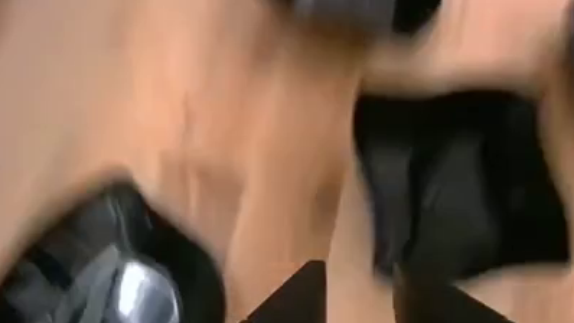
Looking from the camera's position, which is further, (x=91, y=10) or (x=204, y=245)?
(x=91, y=10)

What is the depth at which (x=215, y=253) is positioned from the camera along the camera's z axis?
20.1 centimetres

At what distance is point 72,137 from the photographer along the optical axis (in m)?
0.214

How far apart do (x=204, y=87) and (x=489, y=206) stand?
0.455 ft

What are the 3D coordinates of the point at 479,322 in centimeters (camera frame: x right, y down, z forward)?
(3.0, 2.5, 7.0)

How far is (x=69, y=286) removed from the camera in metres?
0.184

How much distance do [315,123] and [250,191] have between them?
0.145 ft

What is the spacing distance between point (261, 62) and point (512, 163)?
124mm

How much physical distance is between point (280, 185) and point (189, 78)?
66 millimetres

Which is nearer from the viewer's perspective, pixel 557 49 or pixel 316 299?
pixel 316 299

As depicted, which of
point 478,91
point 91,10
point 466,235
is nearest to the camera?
point 466,235

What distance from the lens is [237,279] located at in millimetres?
198

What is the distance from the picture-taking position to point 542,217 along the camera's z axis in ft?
0.598

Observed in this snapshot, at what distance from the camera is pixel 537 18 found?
0.807ft

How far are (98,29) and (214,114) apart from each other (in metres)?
0.068

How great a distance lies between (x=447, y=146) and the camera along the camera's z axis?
7.93 inches

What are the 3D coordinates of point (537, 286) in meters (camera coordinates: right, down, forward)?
(0.115, 0.057, 0.202)

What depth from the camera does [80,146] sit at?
8.38 inches

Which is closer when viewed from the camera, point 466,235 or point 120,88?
point 466,235

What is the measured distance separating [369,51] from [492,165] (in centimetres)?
8.2

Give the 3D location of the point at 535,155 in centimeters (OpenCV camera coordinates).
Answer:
(10.8, -0.3, 19.5)

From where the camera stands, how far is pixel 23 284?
0.184 metres

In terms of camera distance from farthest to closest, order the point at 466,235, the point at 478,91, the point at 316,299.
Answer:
the point at 478,91
the point at 466,235
the point at 316,299
